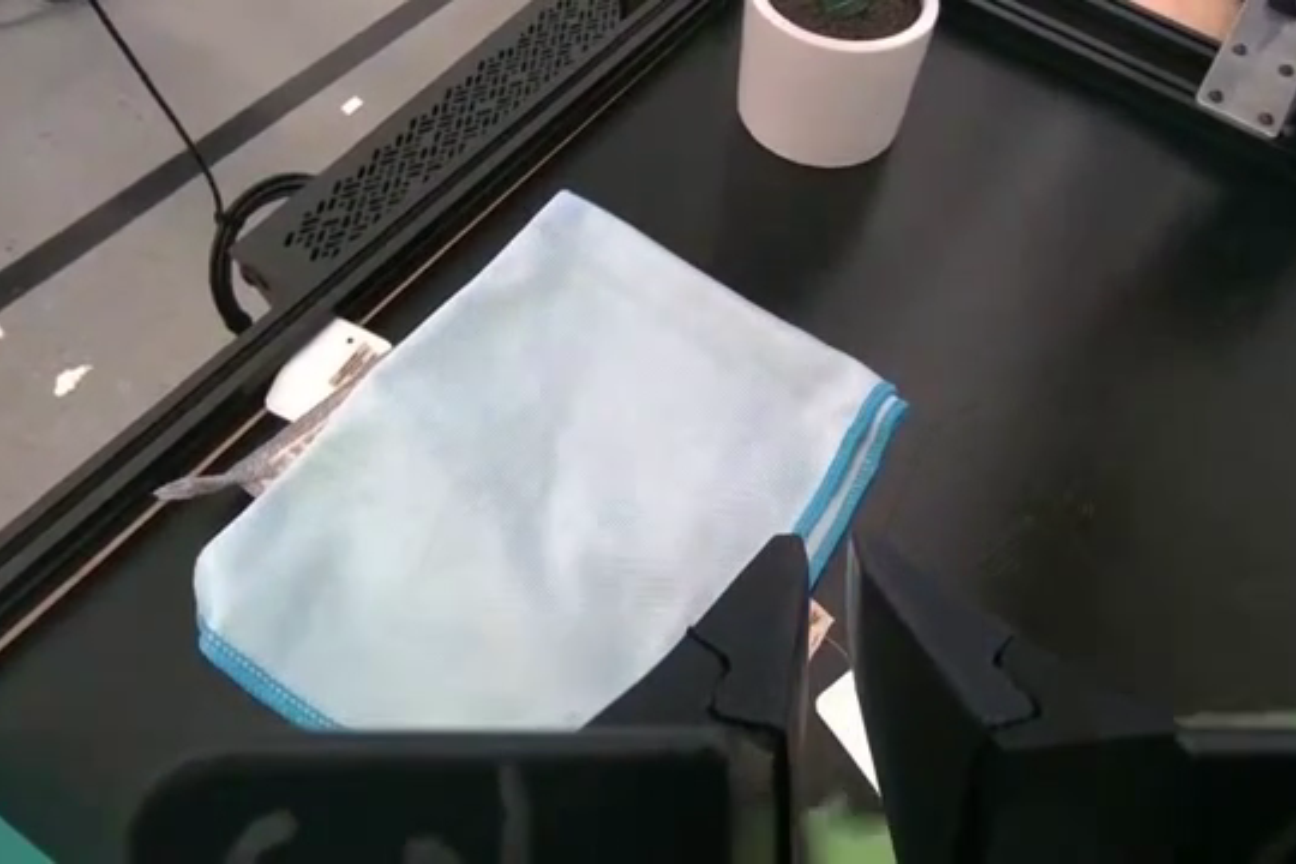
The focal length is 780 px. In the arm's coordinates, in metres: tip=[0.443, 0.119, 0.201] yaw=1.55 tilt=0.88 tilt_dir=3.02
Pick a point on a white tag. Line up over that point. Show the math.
White tag: at (344, 346)
Where the gripper would land: (720, 767)
Error right in the image ~ -0.171 m
Error up in the image ~ 0.166 m
Image right, in the arm's axes = (cos(yaw), sin(yaw)) = (cos(1.55), sin(1.55)) = (0.021, 1.000)
Image up, in the arm's axes = (-sin(yaw), cos(yaw)) = (-1.000, 0.021)
Move = error right * image right + error up * image up = -0.171 * (0.021, 1.000) + 0.166 * (-1.000, 0.021) = (-0.170, -0.168) m
Target = tip + move = (0.443, 0.119) + (-0.170, -0.168) = (0.273, -0.049) m
Length of the move = sqrt((-0.170)**2 + (-0.168)**2) = 0.239 m
Lined up before moving (within 0.02 m)? 0.239 >= 0.02, so no
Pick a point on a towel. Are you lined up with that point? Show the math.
Towel: at (603, 428)
Where the gripper would land: (720, 767)
Error right in the image ~ -0.052 m
Error up in the image ~ 0.117 m
Image right, in the arm's axes = (cos(yaw), sin(yaw)) = (cos(1.55), sin(1.55)) = (0.021, 1.000)
Image up, in the arm's axes = (-sin(yaw), cos(yaw)) = (-1.000, 0.021)
Move = error right * image right + error up * image up = -0.052 * (0.021, 1.000) + 0.117 * (-1.000, 0.021) = (-0.118, -0.050) m
Target = tip + move = (0.443, 0.119) + (-0.118, -0.050) = (0.325, 0.069) m
Length of the move = sqrt((-0.118)**2 + (-0.050)**2) = 0.128 m
Lined up (within 0.02 m)? 0.128 >= 0.02, so no
